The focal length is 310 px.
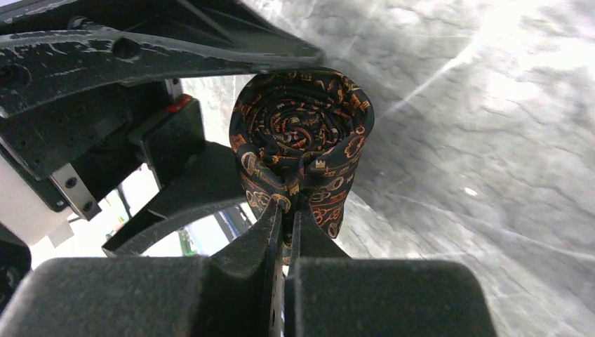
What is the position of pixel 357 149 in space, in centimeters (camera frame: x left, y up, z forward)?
(-2.4, 0.7, 13.2)

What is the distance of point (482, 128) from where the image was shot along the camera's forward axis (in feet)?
0.382

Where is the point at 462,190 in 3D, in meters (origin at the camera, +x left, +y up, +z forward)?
(-0.069, -0.010, 0.132)

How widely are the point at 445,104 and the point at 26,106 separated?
0.495 ft

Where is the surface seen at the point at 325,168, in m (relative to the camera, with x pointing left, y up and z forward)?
(-0.009, -0.001, 0.126)

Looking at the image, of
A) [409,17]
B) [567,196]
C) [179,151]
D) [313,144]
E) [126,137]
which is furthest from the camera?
[179,151]

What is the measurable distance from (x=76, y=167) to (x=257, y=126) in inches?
3.92

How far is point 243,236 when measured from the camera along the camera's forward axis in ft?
0.315

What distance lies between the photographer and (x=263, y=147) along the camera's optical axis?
0.138 metres

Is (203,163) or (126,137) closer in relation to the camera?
(126,137)

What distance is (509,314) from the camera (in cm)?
13.3

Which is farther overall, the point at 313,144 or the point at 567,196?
the point at 313,144

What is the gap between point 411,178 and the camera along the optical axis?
0.153 meters

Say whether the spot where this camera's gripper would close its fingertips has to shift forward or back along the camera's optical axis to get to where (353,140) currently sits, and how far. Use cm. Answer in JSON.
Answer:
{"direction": "back", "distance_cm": 1.9}

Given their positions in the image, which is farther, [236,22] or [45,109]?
[236,22]

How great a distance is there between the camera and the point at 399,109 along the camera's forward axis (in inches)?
5.69

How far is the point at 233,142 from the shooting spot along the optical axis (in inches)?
5.51

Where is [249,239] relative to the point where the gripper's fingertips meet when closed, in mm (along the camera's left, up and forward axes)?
(11, -3, -56)

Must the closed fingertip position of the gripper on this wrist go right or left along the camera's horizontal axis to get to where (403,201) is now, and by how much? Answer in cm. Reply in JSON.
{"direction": "right", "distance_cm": 5.9}

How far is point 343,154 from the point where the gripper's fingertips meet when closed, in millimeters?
39

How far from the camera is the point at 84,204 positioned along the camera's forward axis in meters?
0.156

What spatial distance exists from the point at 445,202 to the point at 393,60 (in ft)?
0.229

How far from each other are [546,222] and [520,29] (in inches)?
2.67

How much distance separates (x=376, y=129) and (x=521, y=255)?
3.30 inches

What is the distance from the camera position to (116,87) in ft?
0.467

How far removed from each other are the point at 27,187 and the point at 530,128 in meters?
0.206

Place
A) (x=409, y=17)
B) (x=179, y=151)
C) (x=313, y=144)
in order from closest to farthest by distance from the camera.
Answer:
1. (x=409, y=17)
2. (x=313, y=144)
3. (x=179, y=151)
